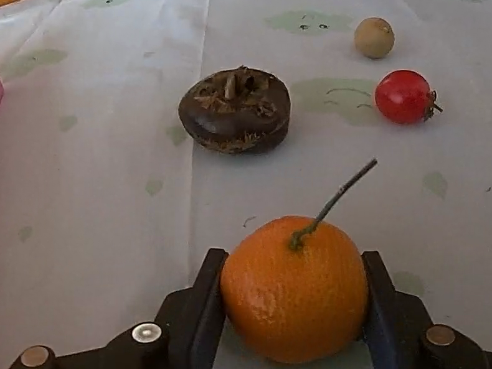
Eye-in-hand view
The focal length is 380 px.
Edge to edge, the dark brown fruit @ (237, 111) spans 1.9 inches.
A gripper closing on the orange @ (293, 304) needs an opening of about 1.5 inches.
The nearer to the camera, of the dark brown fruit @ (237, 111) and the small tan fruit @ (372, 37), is the dark brown fruit.
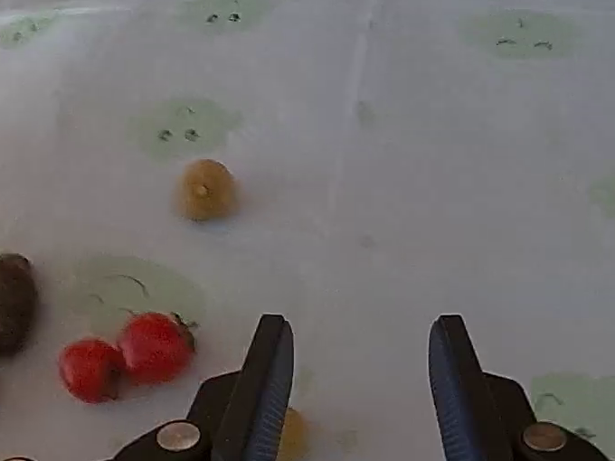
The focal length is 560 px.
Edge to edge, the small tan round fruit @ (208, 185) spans 1.0 inches.
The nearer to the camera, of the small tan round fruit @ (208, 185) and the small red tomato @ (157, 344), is the small red tomato.
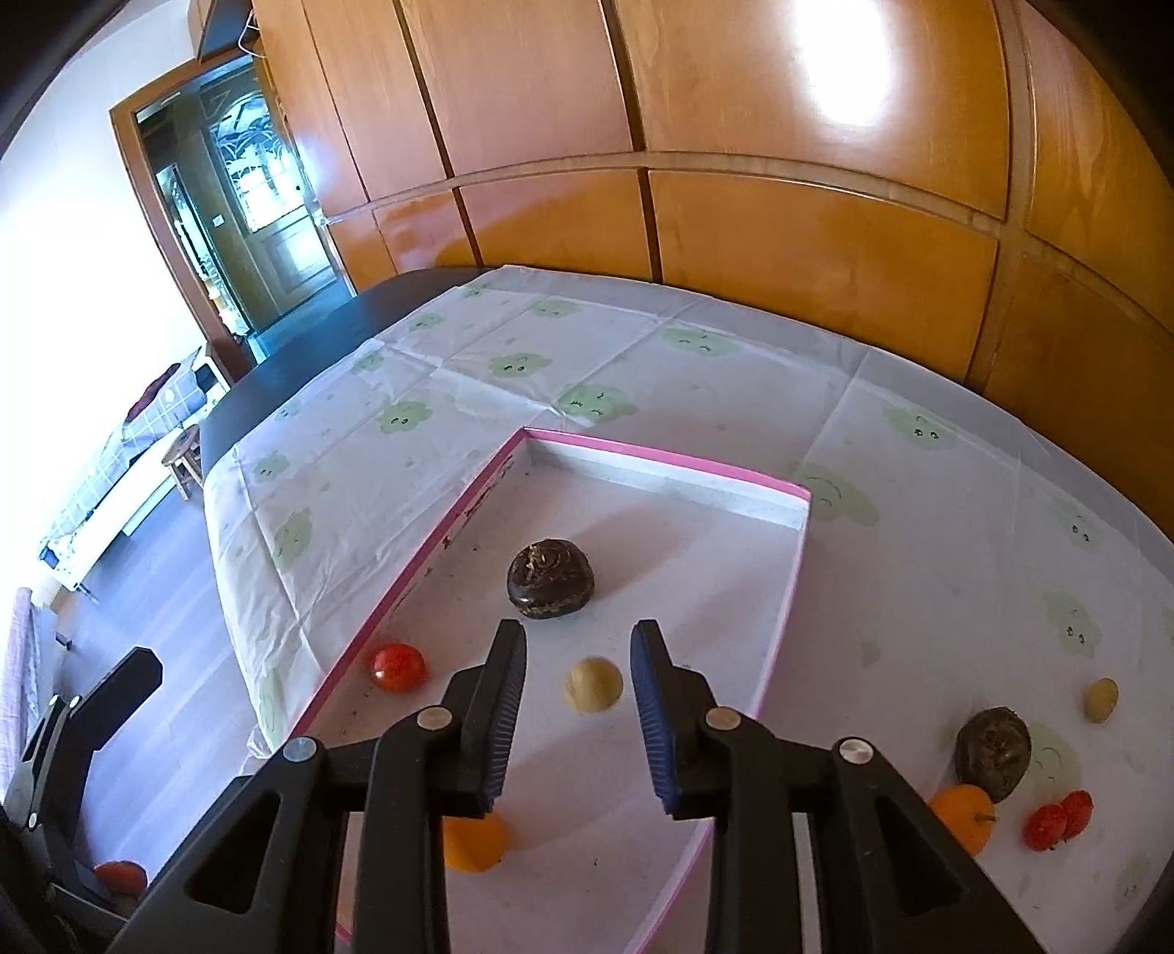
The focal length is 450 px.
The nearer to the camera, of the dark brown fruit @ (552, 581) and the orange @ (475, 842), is the orange.
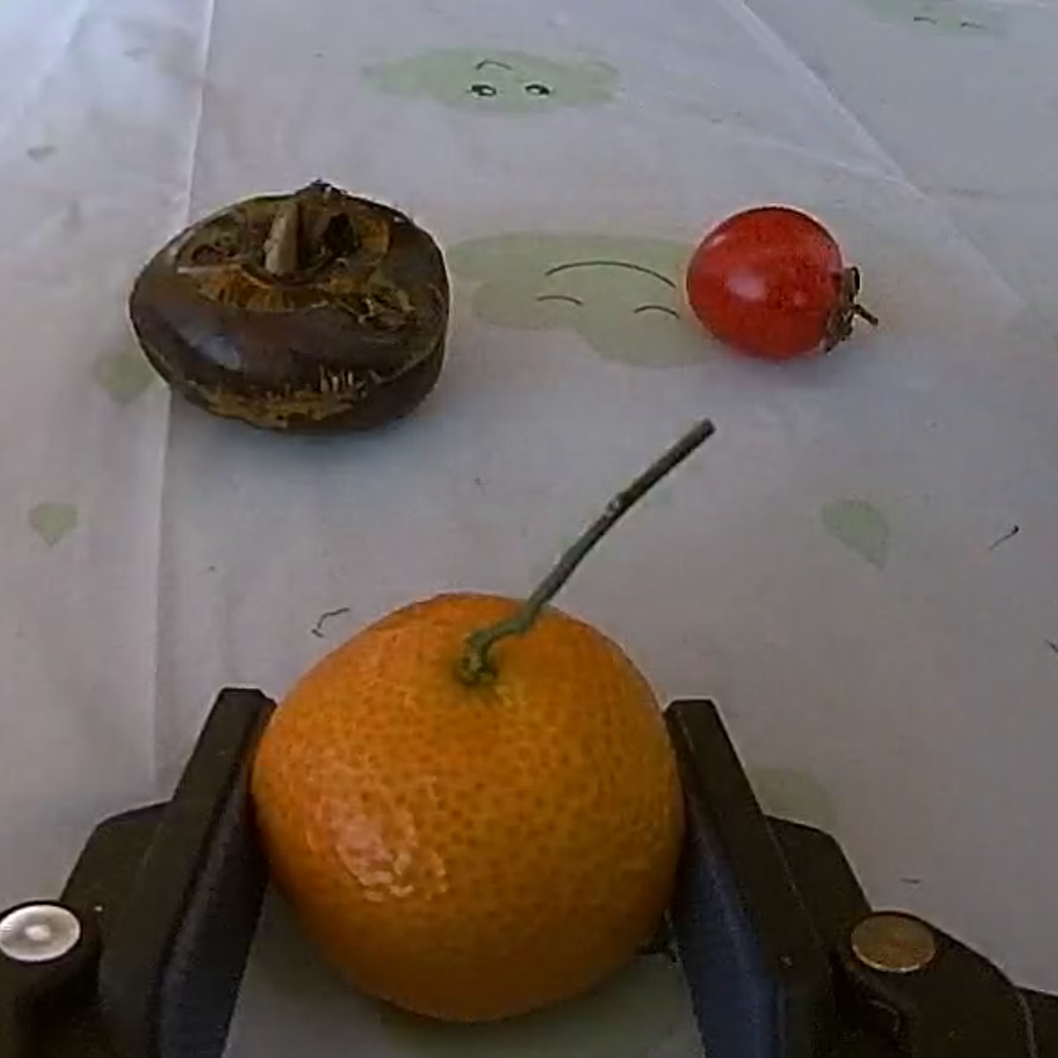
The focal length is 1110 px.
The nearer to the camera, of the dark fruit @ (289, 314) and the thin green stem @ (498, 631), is the thin green stem.
